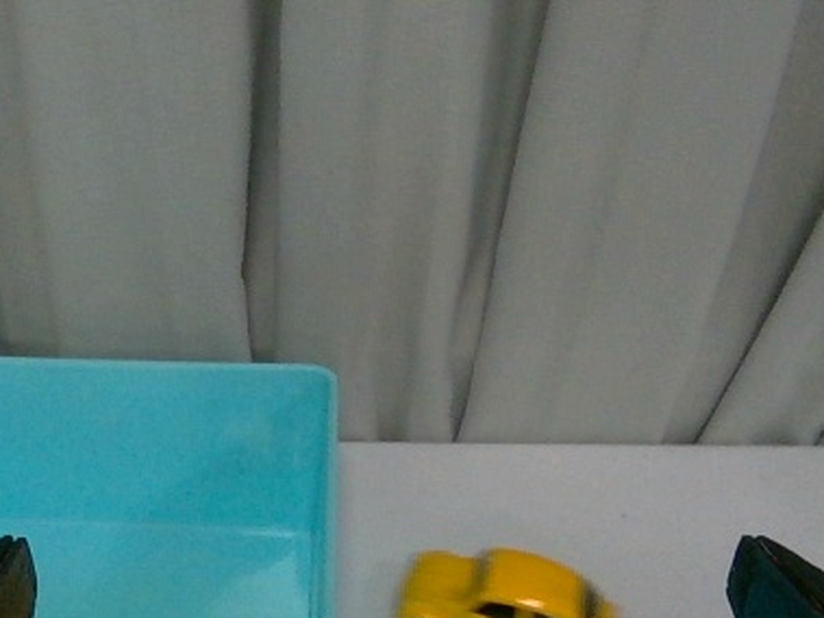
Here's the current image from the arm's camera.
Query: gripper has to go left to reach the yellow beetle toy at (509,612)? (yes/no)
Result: no
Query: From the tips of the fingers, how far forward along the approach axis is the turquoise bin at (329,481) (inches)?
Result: Still 8.3 inches.
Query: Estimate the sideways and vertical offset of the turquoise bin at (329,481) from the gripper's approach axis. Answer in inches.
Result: The gripper should go 0.3 inches right and 6.1 inches down.
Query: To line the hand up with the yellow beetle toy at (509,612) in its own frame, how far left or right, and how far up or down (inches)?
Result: Shift 3.7 inches right and 9.3 inches down.
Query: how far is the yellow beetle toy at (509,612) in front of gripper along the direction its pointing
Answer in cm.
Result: 21.5 centimeters from the fingertips.
